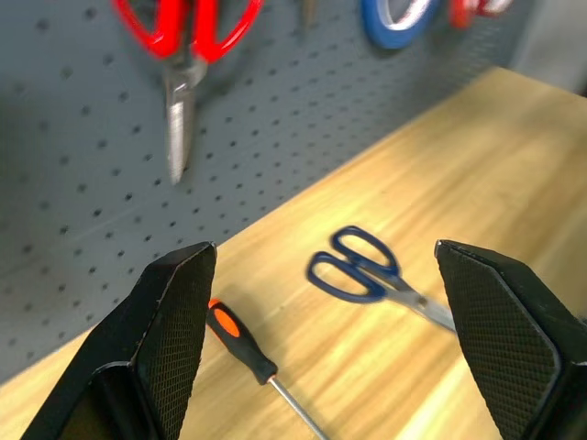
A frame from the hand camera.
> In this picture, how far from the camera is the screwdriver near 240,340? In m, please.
0.293 m from the camera.
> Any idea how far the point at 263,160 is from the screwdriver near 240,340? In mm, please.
That's roughly 170 mm.
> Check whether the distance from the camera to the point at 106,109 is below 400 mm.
Yes.
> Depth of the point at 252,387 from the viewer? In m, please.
About 0.283 m.
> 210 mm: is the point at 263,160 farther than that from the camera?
Yes.
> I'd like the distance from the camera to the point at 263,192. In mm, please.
It's 383 mm away.
